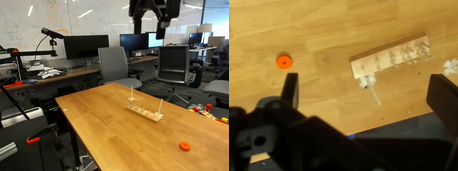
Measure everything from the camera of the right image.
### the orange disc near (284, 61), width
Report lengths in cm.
Best guess: 4 centimeters.

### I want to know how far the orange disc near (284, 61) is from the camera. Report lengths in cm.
Depth: 58 centimeters.

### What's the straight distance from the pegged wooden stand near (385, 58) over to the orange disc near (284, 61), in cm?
The distance is about 26 centimeters.

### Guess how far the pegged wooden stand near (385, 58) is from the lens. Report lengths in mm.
The camera is 635 millimeters from the pegged wooden stand near (385, 58).

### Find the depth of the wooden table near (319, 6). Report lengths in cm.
56 centimeters from the camera.

